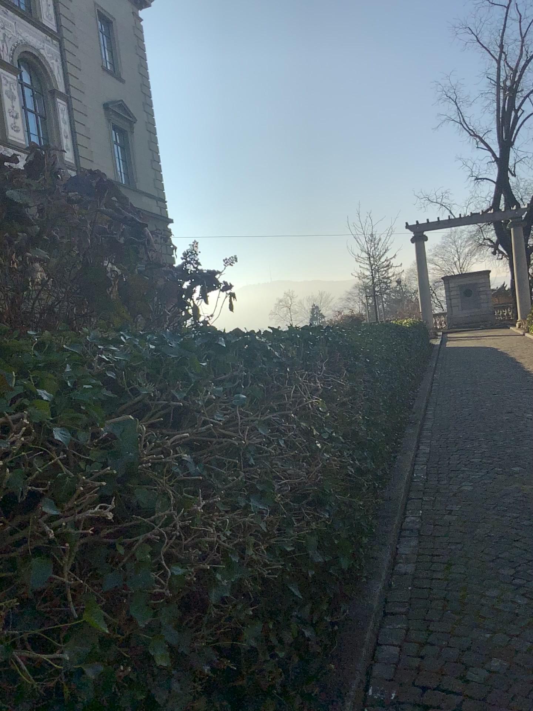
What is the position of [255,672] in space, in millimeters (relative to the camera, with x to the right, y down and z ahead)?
(-28, 937, 1706)

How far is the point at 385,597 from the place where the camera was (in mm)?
3217

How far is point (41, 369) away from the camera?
53.9 inches

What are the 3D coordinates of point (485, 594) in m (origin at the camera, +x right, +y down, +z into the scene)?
(1.17, 1.31, 3.13)

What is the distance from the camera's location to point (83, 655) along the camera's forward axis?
105 centimetres

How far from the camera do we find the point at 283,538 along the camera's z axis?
211 centimetres

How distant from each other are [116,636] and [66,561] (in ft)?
0.65

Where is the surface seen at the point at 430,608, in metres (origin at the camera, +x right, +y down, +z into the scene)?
(0.86, 1.35, 3.06)

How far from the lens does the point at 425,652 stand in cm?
269

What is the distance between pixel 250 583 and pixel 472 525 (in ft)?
9.55

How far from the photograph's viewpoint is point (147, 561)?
4.43ft

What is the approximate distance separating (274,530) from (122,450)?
892 mm

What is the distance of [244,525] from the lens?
1866 millimetres

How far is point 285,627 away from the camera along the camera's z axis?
1.90 m

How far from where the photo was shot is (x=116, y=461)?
4.55ft
